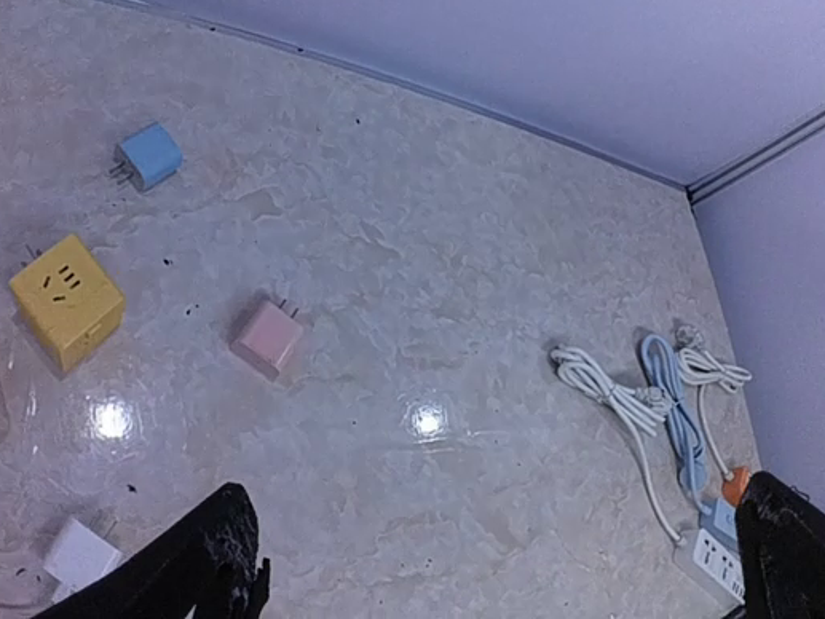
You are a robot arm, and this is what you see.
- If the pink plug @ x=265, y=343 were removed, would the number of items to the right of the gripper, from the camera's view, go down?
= no
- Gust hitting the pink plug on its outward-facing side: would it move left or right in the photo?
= right
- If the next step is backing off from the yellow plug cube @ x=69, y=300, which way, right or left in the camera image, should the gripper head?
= right
